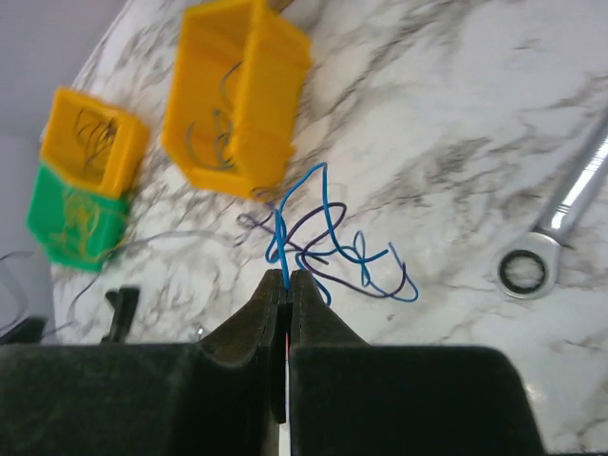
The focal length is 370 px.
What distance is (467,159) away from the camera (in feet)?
0.902

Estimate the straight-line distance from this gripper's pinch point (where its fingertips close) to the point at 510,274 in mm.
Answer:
177

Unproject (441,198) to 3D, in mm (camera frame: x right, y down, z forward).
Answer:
(103, -24, 285)

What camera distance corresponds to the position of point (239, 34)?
0.375 metres

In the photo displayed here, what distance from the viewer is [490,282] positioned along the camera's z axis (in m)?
0.260

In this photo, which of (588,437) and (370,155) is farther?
(370,155)

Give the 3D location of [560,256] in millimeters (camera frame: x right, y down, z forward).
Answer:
(160, 17, 234)

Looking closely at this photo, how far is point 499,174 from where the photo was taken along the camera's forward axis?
0.261m

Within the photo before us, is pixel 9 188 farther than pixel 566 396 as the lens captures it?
Yes

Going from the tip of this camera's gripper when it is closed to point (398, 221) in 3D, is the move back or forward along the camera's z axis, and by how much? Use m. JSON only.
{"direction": "forward", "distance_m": 0.156}

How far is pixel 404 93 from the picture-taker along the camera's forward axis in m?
0.309

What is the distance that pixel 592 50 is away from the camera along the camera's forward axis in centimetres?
23.4

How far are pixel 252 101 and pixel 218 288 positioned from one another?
219 mm

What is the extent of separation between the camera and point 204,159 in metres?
0.412

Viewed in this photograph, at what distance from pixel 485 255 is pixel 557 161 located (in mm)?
76

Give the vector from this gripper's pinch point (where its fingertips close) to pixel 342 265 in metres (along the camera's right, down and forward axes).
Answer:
(0.038, 0.012, 0.185)

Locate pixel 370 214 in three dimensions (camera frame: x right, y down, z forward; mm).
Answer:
(55, -14, 321)

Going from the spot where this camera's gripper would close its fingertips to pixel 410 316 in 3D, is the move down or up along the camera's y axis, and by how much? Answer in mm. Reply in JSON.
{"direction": "down", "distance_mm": 49}

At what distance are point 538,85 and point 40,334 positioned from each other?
0.472m

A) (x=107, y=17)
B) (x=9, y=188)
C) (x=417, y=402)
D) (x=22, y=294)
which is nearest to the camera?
(x=417, y=402)

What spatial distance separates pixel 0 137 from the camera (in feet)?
2.735

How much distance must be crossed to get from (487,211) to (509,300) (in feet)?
0.208

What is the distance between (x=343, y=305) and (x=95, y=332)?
1.598 ft

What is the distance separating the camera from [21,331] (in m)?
0.346

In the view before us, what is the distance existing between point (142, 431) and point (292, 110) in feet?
1.199

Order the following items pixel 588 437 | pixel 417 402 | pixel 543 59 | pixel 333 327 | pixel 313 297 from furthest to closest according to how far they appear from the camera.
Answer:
pixel 543 59, pixel 588 437, pixel 313 297, pixel 333 327, pixel 417 402
